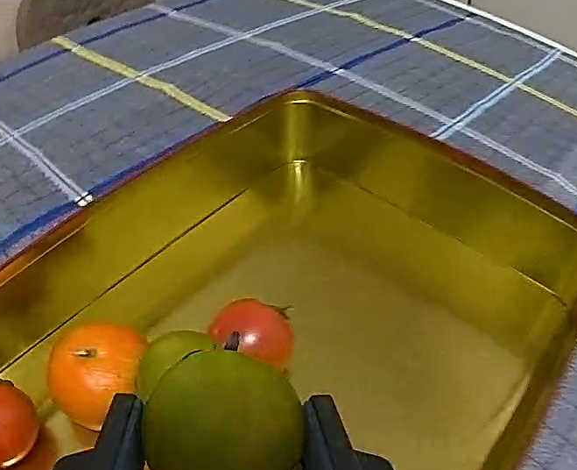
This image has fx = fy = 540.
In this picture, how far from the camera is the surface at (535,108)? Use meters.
0.378 m
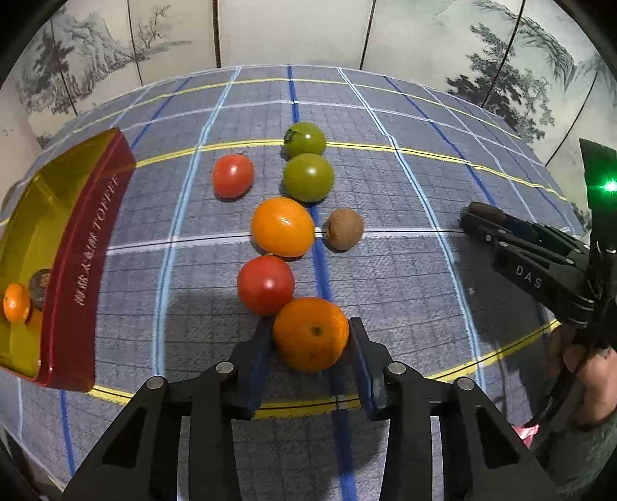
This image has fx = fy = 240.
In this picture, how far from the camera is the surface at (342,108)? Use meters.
0.266 m
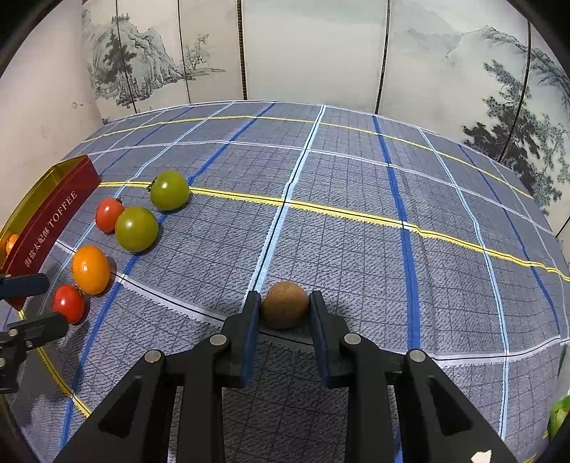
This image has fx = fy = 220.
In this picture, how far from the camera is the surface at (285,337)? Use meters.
0.115 m
